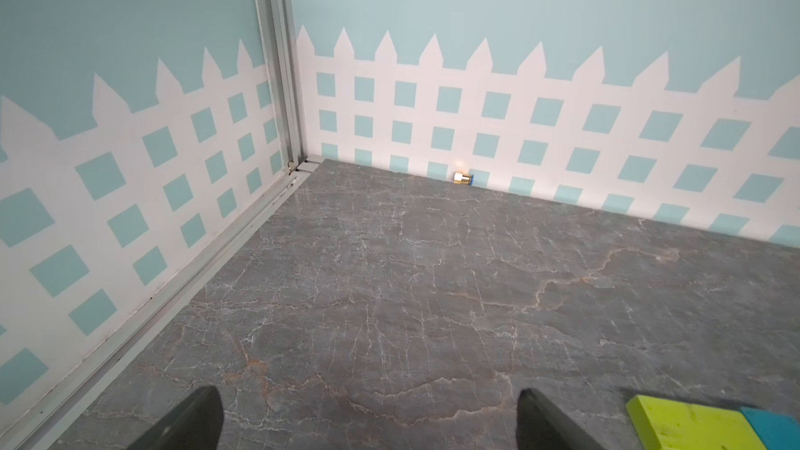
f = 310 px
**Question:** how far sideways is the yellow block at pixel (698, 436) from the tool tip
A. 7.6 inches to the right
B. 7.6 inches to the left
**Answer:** A. 7.6 inches to the right

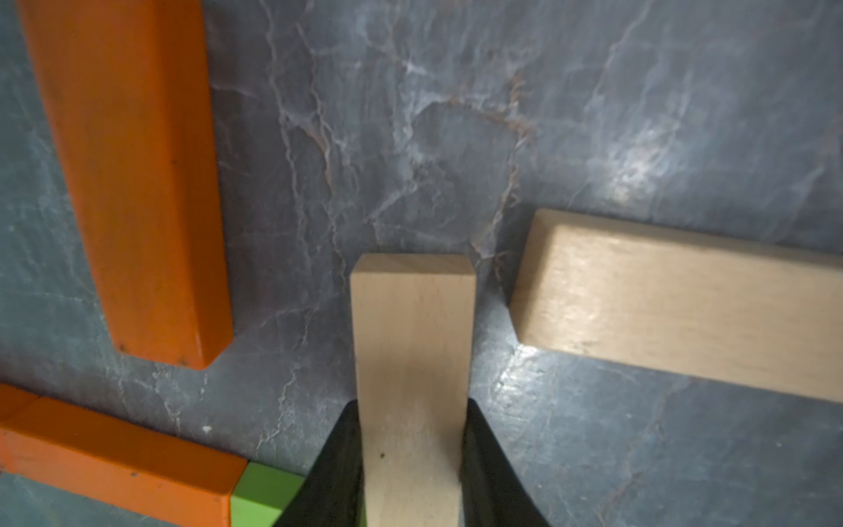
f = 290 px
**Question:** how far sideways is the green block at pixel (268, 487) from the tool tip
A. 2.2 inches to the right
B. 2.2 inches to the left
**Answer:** B. 2.2 inches to the left

